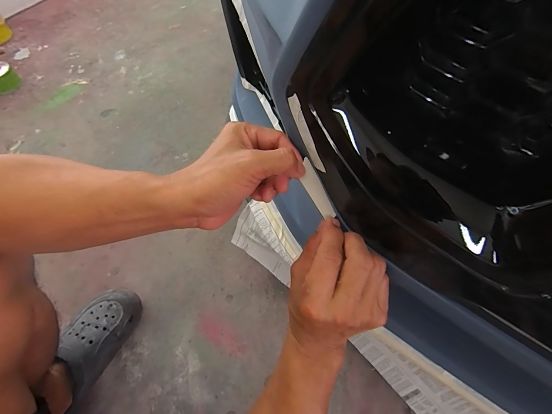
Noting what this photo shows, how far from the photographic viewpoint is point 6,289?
29.6 cm

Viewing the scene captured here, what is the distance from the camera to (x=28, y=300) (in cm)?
33.5

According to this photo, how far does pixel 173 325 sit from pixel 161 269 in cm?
13.6

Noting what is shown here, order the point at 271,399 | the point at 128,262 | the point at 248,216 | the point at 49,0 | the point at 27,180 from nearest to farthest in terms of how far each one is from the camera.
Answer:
the point at 27,180
the point at 271,399
the point at 248,216
the point at 128,262
the point at 49,0

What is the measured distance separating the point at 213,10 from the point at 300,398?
1.46 meters

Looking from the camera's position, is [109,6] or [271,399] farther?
[109,6]

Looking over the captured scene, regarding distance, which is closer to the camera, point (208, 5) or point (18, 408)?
point (18, 408)

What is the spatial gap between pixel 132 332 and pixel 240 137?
0.56 m

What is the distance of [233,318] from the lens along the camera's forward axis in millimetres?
625

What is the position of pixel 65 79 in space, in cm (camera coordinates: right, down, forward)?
(-77.1, -46.7, 104.1)

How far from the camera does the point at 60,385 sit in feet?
1.62

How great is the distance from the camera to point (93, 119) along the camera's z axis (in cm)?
93.5

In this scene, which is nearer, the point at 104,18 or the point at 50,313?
the point at 50,313

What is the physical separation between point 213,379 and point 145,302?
9.01 inches

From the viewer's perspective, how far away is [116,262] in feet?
2.27

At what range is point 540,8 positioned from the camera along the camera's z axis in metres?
0.13

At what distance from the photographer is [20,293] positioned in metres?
0.32

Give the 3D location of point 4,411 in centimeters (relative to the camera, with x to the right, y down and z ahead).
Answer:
(-30.4, 22.9, 31.9)

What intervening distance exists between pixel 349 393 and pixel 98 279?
60.3 cm

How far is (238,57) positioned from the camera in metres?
0.56

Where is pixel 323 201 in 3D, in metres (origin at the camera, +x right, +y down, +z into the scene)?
(0.046, -0.005, 0.276)

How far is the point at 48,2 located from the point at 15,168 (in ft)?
5.36

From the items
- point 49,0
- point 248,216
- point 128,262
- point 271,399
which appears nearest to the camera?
point 271,399
